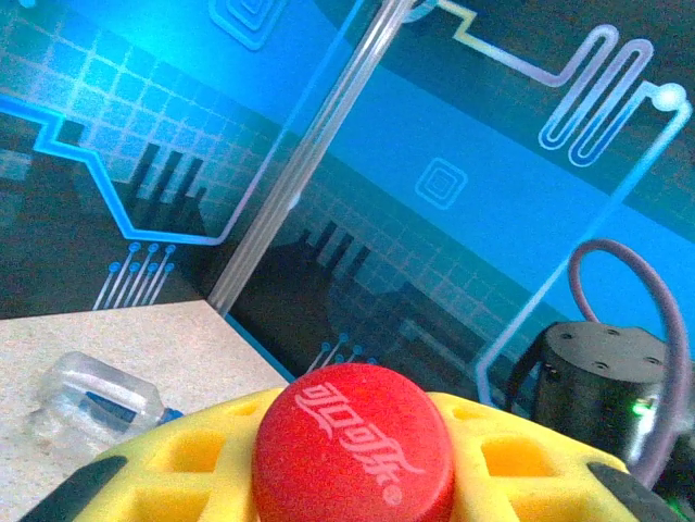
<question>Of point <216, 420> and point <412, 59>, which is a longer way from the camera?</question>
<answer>point <412, 59></answer>
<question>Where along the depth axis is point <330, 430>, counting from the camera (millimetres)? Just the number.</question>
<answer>63</answer>
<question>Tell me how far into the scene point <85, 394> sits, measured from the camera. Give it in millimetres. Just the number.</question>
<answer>483</answer>
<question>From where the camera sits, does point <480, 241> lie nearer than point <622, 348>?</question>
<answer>no</answer>
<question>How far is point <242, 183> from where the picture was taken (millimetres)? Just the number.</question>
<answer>779</answer>
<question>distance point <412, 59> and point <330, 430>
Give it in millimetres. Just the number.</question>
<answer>817</answer>
